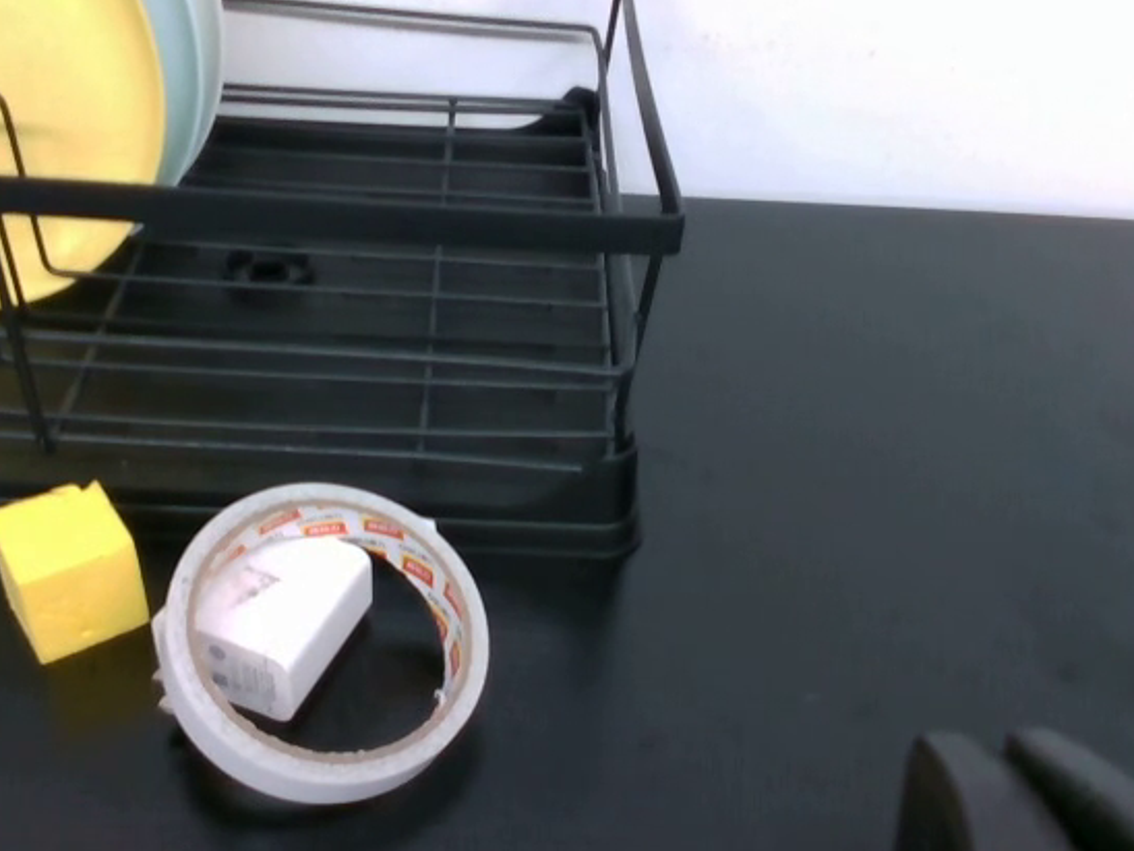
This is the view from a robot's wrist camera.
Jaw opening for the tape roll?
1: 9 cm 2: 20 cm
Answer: 1
